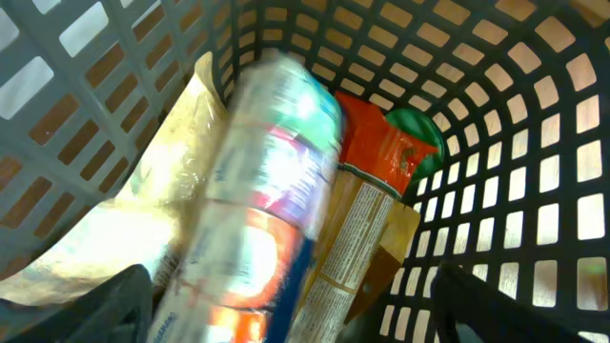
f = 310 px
Input: From where this photo was taken, how far away is the spot at (17, 159) in inches?
Output: Estimated at 5.1 inches.
Input: I'd like the distance from the camera to the spot at (281, 155). [inches]
Output: Approximately 7.7 inches.
Input: nearer the camera? the spot at (198, 309) or the spot at (202, 74)
Output: The spot at (198, 309) is in front.
Input: Which is nearer to us in this shot, the spot at (35, 275) or the spot at (172, 172)?
Output: The spot at (35, 275), it seems.
Input: Compute the depth of the spot at (207, 303) in camera coordinates. [inches]
Output: The camera is 6.6 inches from the spot at (207, 303).
Input: how far is it the spot at (172, 172) to the spot at (281, 155)
[inches]
Output: I'd say 3.1 inches.
